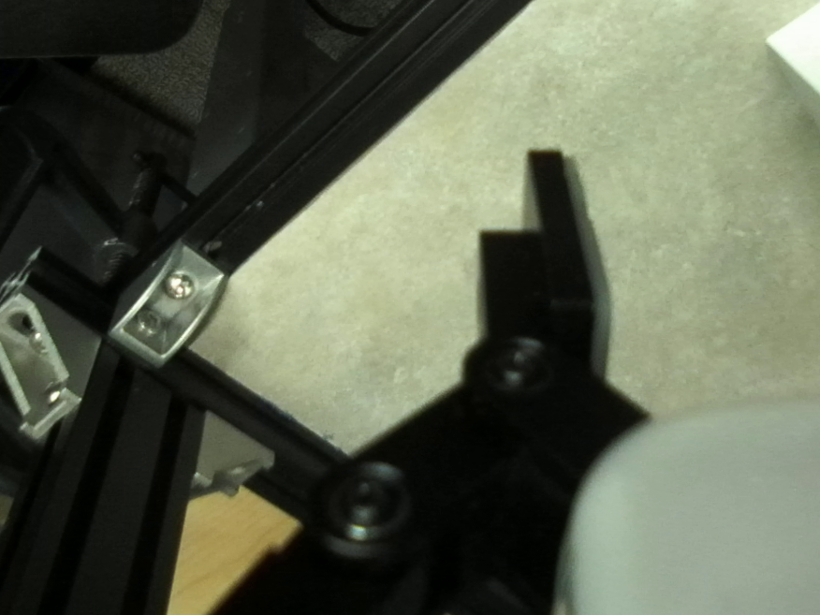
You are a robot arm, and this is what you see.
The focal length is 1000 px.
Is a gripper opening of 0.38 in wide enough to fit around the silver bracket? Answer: No.
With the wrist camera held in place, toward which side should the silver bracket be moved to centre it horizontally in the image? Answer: Right.
